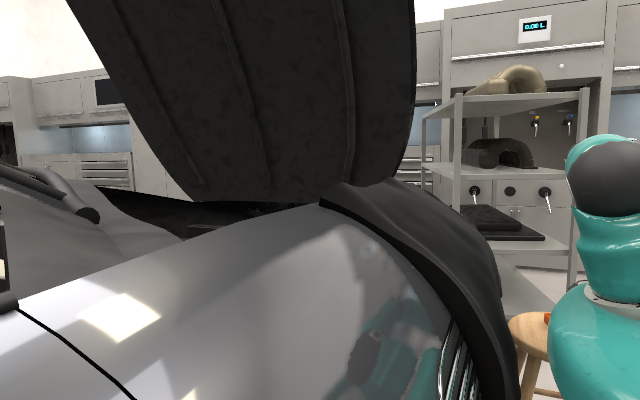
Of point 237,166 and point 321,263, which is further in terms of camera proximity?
point 237,166

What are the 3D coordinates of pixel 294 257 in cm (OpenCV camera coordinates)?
(-2.2, 5.0, 33.8)

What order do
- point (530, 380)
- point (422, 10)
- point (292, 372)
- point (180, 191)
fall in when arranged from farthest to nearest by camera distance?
point (180, 191) → point (422, 10) → point (530, 380) → point (292, 372)

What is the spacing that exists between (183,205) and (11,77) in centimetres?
472.6

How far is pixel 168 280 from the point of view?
252mm

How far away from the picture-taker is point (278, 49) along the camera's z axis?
59.41 inches

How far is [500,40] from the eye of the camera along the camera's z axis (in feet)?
9.274

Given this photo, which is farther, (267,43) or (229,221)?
(229,221)

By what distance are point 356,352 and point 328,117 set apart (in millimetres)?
1390

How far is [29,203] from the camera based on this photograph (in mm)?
312

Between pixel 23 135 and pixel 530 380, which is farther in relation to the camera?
pixel 23 135

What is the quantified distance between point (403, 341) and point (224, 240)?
0.590ft

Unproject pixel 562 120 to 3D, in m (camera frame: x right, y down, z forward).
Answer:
(1.973, -0.647, 3.138)

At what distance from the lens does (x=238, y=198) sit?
197.3 centimetres

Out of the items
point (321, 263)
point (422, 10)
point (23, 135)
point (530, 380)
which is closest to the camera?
point (321, 263)

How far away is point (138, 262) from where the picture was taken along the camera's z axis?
0.869 feet

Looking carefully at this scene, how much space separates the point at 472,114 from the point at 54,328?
255.9 centimetres

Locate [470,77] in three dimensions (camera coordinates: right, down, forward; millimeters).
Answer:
(1147, -934, 2939)

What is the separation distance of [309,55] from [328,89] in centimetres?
14.6

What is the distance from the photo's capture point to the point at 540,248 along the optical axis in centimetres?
173.3

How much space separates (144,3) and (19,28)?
6203 mm

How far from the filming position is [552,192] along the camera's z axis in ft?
9.301

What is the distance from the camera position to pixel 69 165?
15.878ft
